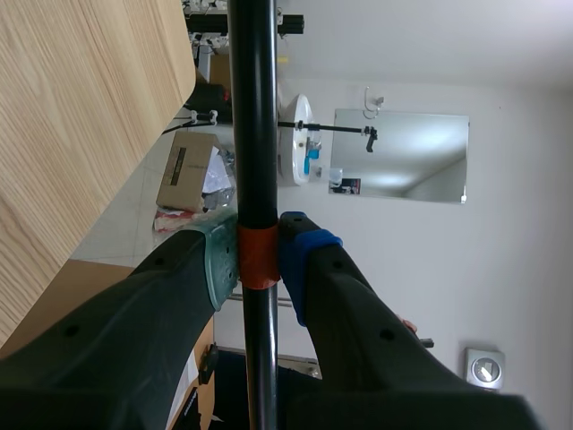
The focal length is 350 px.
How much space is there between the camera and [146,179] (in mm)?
1839

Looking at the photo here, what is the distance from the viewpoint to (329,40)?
203.4cm

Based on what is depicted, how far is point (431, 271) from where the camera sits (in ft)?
7.60

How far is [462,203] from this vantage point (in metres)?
2.30

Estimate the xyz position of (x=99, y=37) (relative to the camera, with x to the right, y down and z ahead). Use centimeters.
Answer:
(-20.0, -18.3, 35.9)

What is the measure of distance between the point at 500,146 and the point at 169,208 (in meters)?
2.12

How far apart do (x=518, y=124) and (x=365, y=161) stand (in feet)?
3.31

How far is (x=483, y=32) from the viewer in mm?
1765

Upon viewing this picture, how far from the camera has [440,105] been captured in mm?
2342

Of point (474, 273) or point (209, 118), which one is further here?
point (474, 273)

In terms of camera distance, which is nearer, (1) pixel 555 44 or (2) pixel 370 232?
(1) pixel 555 44

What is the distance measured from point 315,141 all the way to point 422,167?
744 mm

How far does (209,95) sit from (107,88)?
1.82m

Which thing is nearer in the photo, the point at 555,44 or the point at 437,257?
the point at 555,44

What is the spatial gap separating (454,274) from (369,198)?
746mm

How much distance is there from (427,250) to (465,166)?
610mm

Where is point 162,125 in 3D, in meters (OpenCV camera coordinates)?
(-0.187, -0.126, 0.502)

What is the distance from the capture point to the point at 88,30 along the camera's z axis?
34.2cm

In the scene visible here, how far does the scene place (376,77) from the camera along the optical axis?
7.825 ft

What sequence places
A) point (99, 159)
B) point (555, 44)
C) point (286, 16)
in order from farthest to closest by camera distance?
point (555, 44) > point (286, 16) > point (99, 159)

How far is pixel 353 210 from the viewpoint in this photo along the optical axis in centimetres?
241.9

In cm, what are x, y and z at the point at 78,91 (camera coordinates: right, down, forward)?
(-20.9, -11.9, 33.8)

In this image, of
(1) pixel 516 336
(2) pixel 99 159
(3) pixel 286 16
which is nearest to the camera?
(2) pixel 99 159
